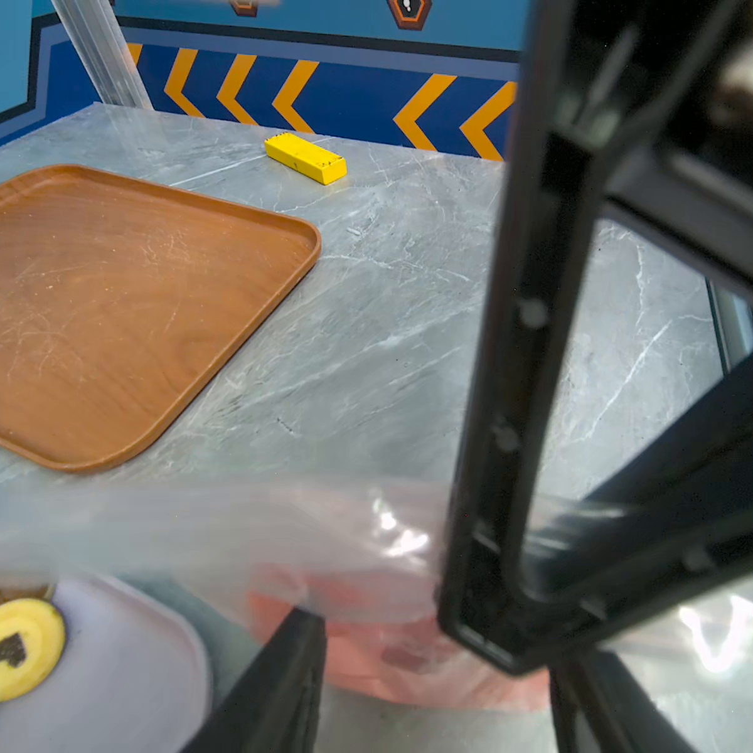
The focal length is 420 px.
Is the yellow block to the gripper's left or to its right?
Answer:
Left
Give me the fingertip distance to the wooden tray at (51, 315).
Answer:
~32.7 centimetres
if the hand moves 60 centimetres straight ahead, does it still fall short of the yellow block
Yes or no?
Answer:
No
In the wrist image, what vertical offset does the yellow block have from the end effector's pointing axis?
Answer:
Up by 8.1 centimetres
